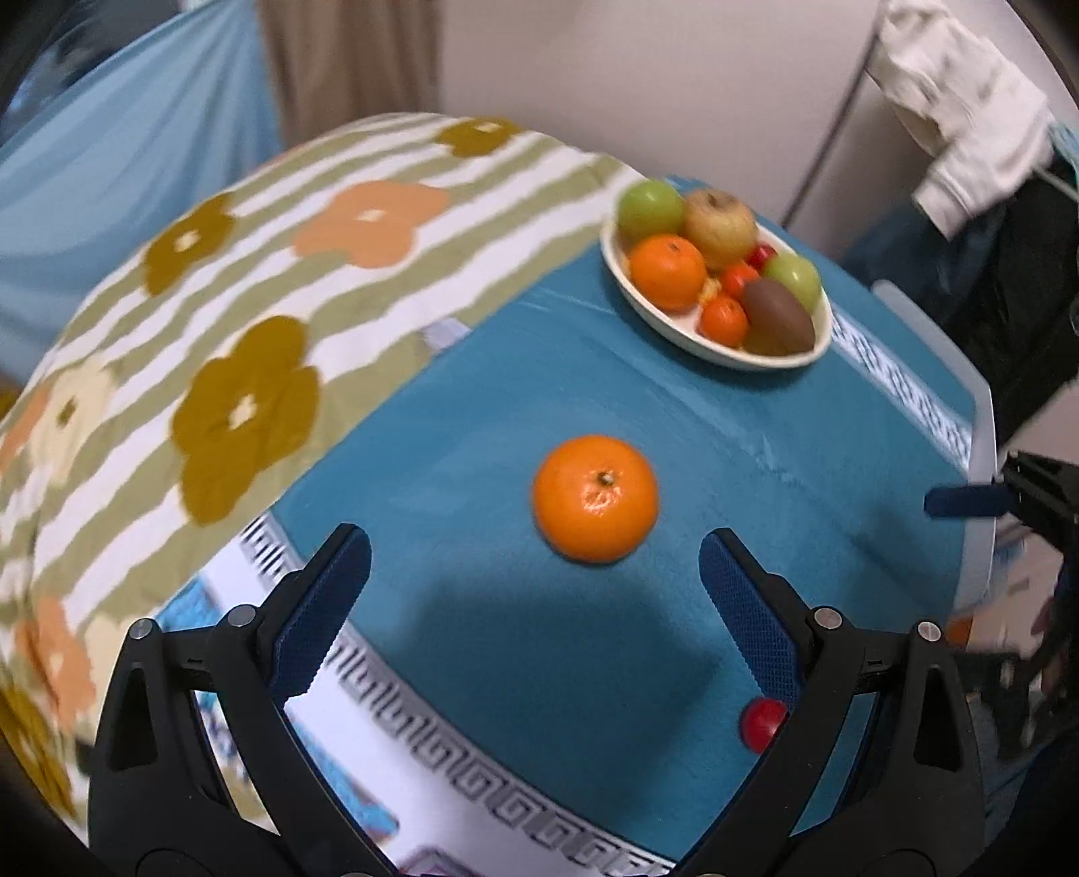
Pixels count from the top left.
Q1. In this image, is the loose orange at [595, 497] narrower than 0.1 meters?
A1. yes

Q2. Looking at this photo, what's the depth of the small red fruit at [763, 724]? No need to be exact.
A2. 0.14 meters

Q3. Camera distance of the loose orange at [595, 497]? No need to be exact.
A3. 0.17 meters

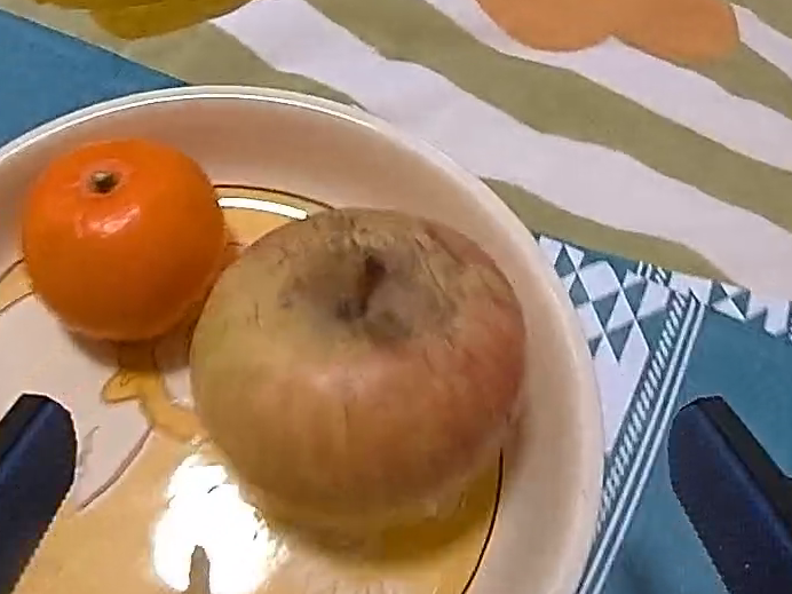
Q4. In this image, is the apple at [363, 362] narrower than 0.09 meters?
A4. yes

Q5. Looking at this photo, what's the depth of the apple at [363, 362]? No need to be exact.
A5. 0.12 meters

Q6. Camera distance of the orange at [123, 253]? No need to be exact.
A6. 0.16 meters

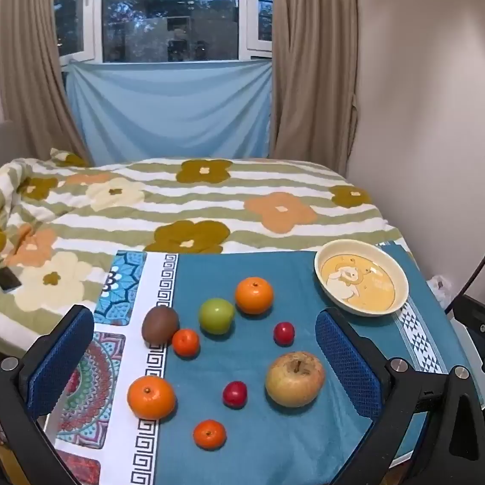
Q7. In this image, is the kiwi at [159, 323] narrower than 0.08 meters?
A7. yes

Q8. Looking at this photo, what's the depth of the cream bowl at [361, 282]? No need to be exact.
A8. 0.43 meters

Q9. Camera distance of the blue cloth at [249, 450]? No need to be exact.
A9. 0.22 meters

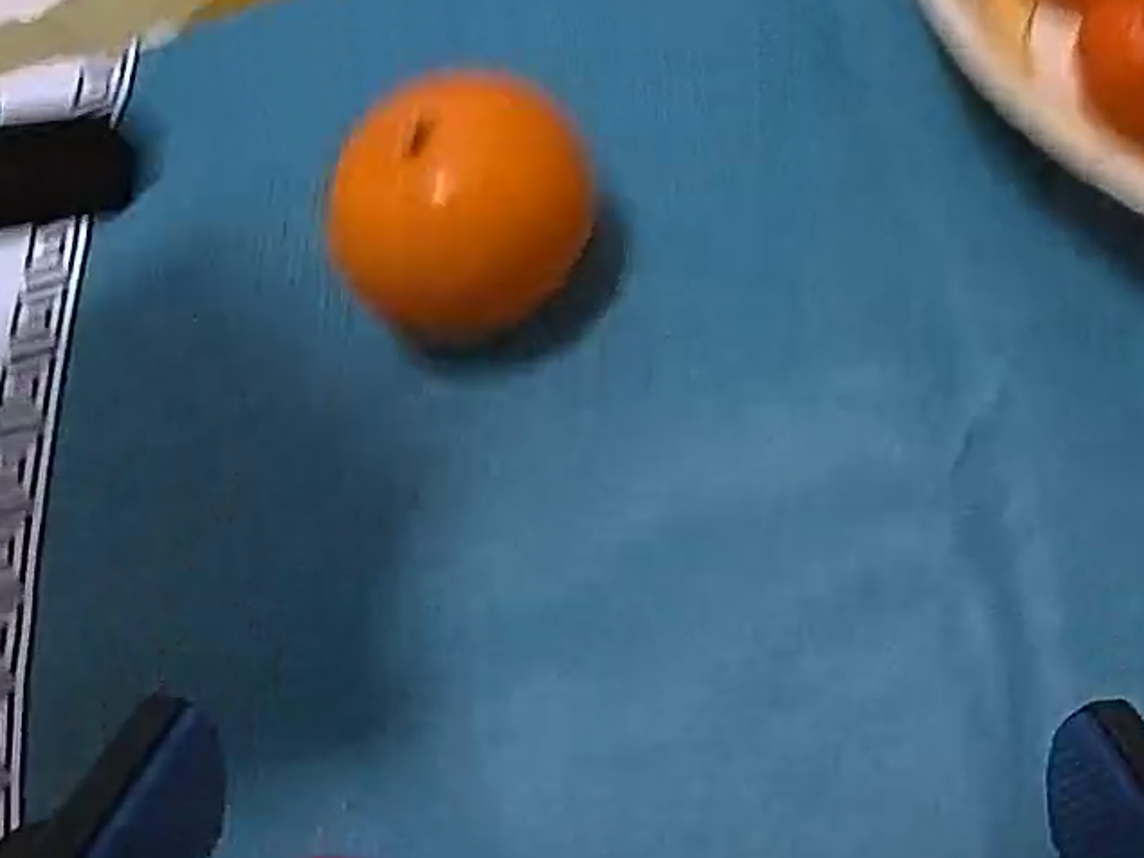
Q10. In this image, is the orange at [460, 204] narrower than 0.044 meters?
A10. no

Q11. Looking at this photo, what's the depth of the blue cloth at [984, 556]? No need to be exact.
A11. 0.21 meters

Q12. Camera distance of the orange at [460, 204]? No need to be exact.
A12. 0.22 meters

